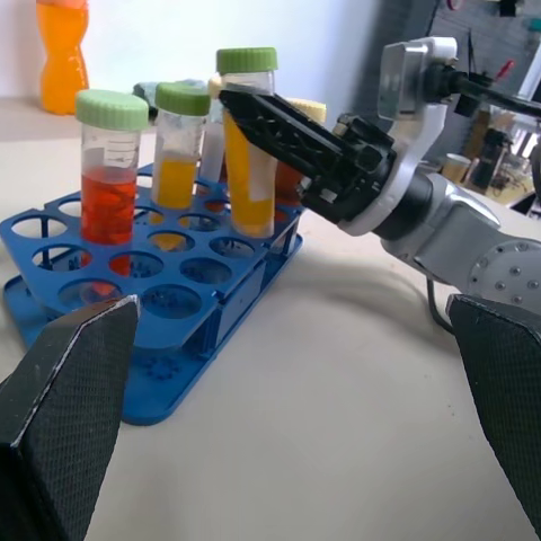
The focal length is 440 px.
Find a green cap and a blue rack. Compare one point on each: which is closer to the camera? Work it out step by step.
Green cap: pixel (106, 109), depth ≈ 19.8 cm
Blue rack: pixel (213, 265), depth ≈ 24.2 cm
Depths: 19.8 < 24.2
Answer: green cap
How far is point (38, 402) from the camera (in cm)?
6.0
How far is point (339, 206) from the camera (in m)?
0.265
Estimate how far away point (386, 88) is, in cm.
26.2
